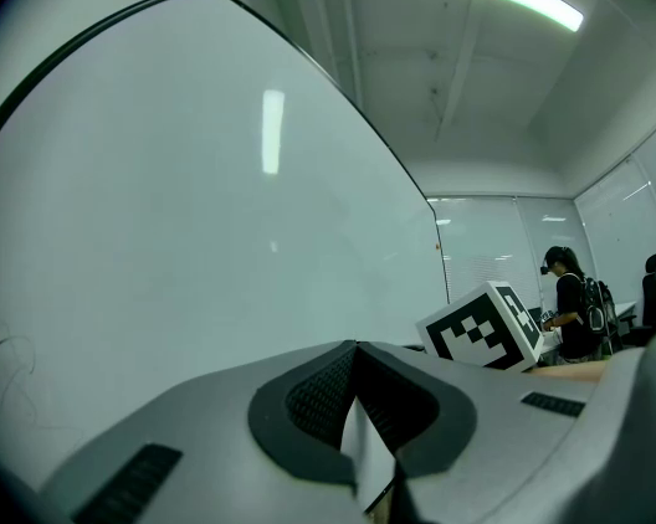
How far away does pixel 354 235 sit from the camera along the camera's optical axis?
0.960ft

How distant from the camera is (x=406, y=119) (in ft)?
6.766

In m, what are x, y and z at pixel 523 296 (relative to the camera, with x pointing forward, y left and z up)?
(1.367, -2.060, -0.409)

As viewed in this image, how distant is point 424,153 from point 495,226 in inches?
50.10

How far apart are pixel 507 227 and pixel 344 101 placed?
91.64 inches

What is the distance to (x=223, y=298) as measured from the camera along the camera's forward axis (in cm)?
14.3

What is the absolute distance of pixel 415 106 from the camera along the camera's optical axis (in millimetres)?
1850

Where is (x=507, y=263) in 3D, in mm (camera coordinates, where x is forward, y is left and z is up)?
(1489, -1917, -49)

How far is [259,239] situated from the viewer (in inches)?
6.87

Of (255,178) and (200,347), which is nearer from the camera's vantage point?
(200,347)

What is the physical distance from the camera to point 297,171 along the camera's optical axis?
223mm

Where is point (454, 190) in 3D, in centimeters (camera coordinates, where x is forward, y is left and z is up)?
(179.1, -145.3, 83.1)

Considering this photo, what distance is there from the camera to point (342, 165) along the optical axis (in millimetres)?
301

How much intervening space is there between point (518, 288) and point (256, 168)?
8.045 feet

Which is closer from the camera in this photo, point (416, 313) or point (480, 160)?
point (416, 313)

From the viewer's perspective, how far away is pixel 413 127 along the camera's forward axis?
2.094 meters

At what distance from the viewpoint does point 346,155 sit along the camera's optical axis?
317 mm

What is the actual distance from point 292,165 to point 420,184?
217.7 centimetres

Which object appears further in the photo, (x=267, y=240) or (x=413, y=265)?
(x=413, y=265)

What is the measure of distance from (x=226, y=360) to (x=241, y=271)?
0.074 m

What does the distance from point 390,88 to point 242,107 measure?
2.597 metres

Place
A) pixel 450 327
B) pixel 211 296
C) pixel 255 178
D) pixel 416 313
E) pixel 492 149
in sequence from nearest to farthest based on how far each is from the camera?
pixel 450 327 < pixel 211 296 < pixel 255 178 < pixel 416 313 < pixel 492 149

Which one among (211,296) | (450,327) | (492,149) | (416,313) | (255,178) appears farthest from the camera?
(492,149)
